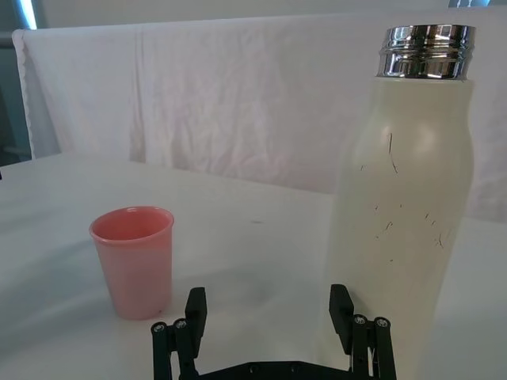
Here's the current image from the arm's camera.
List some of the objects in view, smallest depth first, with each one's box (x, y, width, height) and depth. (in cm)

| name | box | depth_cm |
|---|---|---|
| cream bottle | [316, 25, 159, 355] | 14.2 |
| pink cup | [90, 207, 83, 113] | 23.7 |
| white cloth | [13, 7, 494, 215] | 61.8 |

